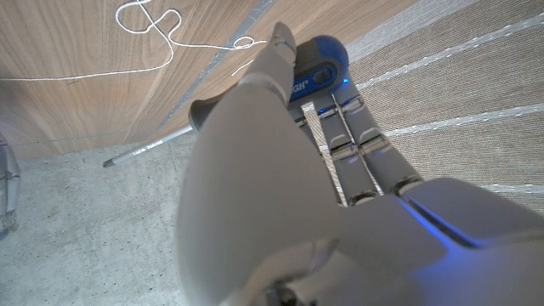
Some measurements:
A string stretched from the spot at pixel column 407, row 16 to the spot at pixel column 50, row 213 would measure 45.7 inches.
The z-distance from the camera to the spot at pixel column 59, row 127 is 17.7 inches.
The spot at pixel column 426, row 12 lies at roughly 12.4 inches from the camera.
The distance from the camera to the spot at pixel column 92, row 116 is 17.3 inches.
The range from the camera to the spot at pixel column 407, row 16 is 13.0 inches.
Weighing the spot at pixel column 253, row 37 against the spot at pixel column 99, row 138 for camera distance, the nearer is the spot at pixel column 253, row 37.
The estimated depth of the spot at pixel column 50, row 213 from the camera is 26.5 inches.
